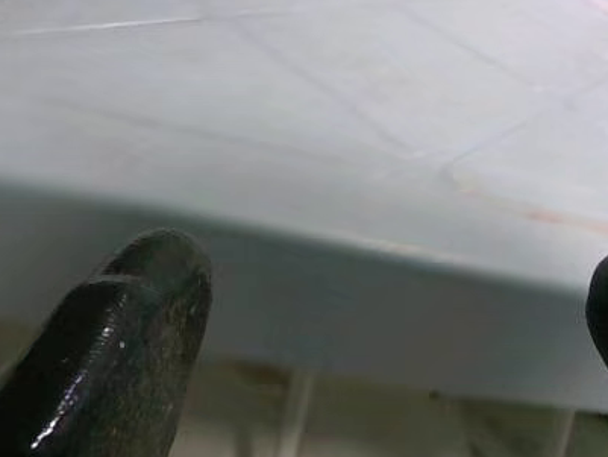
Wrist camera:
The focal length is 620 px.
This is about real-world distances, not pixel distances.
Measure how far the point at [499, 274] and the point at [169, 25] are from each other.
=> 0.137 metres
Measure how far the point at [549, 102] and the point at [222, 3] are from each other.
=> 0.131 metres
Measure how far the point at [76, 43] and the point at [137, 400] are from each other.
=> 0.138 metres
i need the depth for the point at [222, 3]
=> 0.234 metres
